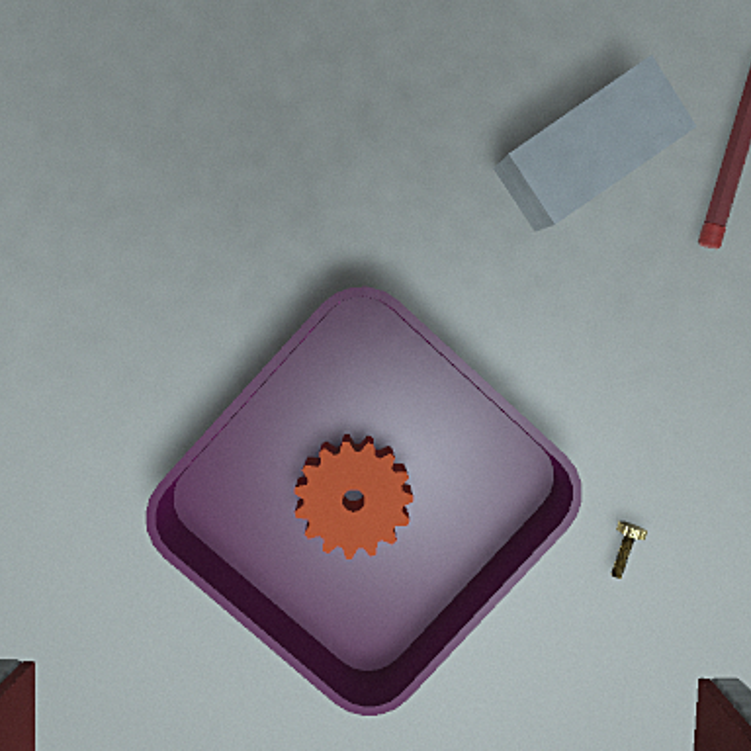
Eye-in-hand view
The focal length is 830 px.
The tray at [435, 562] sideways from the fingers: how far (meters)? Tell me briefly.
Close to 0.029 m to the right.

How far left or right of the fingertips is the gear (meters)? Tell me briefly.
Approximately 0.014 m to the left.

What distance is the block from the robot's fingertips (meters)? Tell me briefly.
About 0.293 m.

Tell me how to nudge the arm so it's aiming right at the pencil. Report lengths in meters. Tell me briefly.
Translate 0.170 m to the right and 0.131 m up.

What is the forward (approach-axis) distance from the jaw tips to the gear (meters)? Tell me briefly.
About 0.260 m, forward only.

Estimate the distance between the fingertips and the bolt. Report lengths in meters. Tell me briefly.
0.311 m in a straight line.

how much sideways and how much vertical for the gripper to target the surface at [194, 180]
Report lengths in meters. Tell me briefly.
Approximately 0.086 m to the left and 0.115 m up.

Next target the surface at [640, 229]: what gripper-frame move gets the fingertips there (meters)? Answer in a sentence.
You'd move 0.128 m to the right, 0.093 m up and 0.290 m forward.

